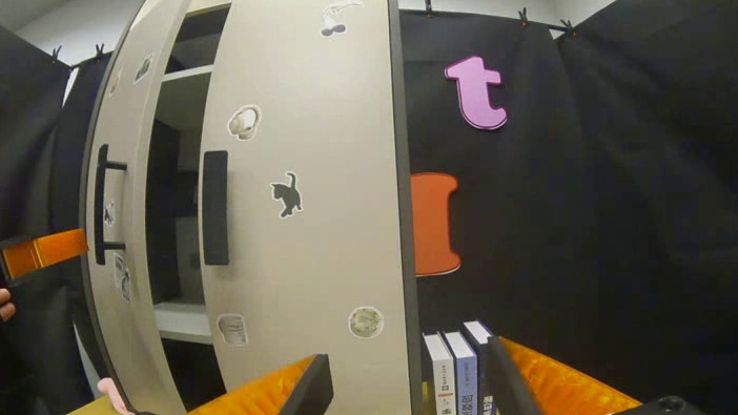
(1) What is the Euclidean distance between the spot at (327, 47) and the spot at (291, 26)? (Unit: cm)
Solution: About 7.5 centimetres.
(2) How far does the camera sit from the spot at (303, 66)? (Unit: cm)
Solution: About 40.1 centimetres.
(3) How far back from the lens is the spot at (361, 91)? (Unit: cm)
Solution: About 39.8 centimetres.
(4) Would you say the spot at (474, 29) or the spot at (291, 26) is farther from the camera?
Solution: The spot at (474, 29).
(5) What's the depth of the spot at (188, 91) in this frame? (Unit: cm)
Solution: About 53.6 centimetres.
